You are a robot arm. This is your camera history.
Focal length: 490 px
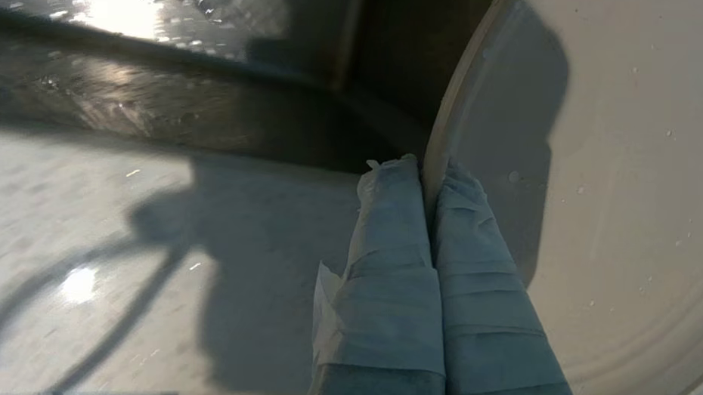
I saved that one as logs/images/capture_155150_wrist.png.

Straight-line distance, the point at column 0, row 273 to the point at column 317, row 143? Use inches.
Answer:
Roughly 5.4in.
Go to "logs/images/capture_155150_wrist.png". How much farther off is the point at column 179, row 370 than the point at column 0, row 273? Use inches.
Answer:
Roughly 1.2in.
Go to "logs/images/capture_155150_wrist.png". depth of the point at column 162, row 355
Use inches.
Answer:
Roughly 7.7in.
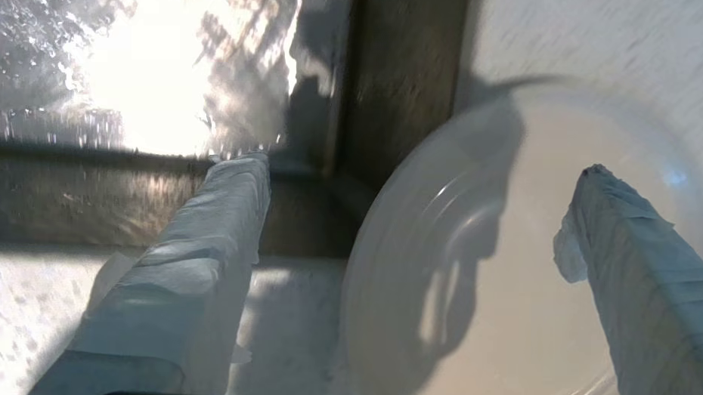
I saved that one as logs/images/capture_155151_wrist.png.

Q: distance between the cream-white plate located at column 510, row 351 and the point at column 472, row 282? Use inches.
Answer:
Roughly 1.8in.
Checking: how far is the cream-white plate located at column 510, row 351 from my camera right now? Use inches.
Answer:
Roughly 9.9in.
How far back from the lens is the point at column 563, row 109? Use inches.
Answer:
Roughly 8.9in.
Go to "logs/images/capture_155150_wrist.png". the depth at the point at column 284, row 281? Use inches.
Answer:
Roughly 8.0in.
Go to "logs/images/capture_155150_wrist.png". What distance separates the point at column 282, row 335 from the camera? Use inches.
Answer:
Roughly 8.2in.
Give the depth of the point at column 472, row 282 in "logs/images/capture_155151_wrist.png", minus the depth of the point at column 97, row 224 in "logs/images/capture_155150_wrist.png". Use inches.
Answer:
2.6in.
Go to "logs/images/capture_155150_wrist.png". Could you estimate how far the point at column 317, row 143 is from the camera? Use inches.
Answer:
Roughly 9.6in.
